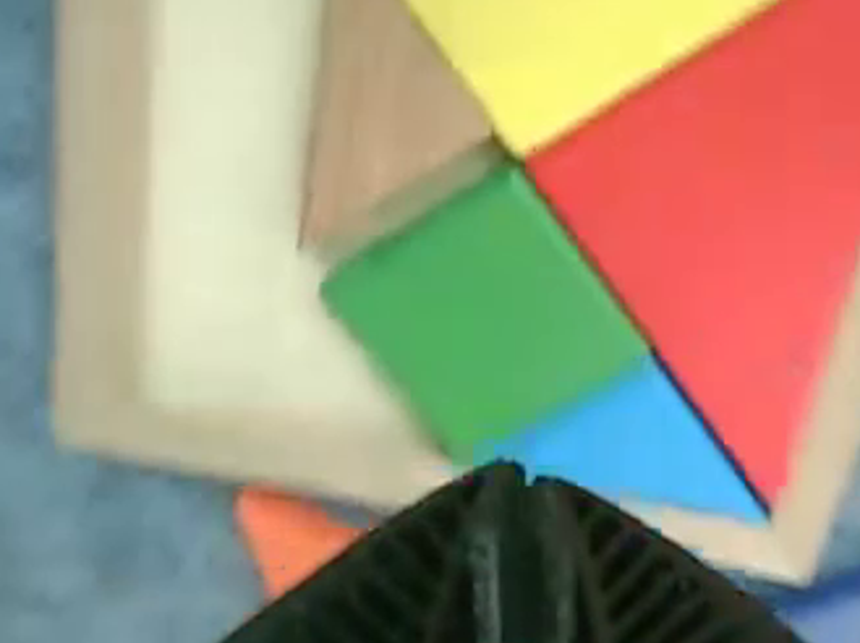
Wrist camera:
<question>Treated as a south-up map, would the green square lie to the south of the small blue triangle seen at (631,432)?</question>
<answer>yes</answer>
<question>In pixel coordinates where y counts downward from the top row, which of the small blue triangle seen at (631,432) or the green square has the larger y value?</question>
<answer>the small blue triangle</answer>
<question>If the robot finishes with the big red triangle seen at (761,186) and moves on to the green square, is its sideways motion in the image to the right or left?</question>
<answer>left</answer>
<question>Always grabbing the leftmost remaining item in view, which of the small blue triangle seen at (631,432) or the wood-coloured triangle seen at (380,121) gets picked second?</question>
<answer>the small blue triangle</answer>
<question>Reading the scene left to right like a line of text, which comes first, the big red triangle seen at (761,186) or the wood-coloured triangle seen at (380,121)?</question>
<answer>the wood-coloured triangle</answer>
